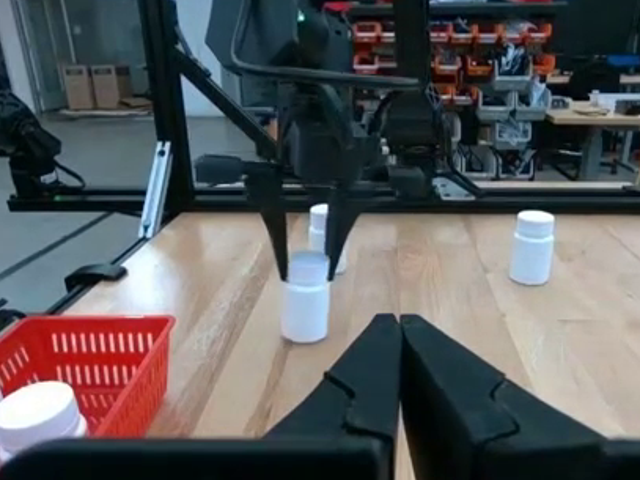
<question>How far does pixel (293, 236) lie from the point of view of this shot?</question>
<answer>Its depth is about 67.3 centimetres.</answer>
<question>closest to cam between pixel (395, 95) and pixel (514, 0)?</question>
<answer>Going with pixel (395, 95).</answer>
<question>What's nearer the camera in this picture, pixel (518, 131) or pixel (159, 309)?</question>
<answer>It's pixel (159, 309).</answer>
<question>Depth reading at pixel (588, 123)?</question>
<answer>216.4 centimetres.</answer>
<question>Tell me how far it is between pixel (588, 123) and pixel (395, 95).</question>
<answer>Estimated: 186.5 centimetres.</answer>
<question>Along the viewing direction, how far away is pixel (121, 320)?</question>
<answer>That's 36.8 centimetres.</answer>
